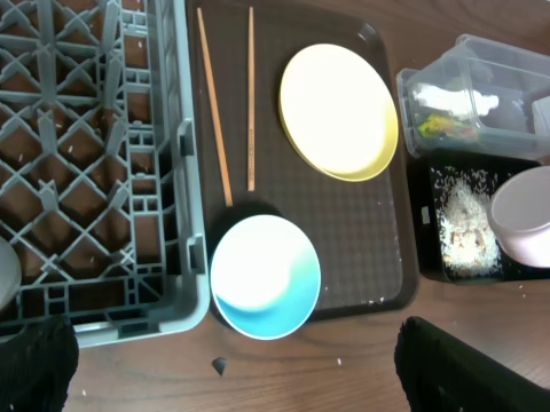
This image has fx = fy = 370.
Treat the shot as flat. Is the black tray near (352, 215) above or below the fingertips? In the shot, the black tray near (352, 215) is above the fingertips.
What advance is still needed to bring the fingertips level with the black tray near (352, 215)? 0.352 metres or so.
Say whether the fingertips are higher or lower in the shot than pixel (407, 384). In the shot, the fingertips appear higher than pixel (407, 384).
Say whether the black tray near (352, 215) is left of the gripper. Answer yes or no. No.
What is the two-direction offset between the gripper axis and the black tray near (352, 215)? You'd move 0.154 metres right and 0.148 metres down.
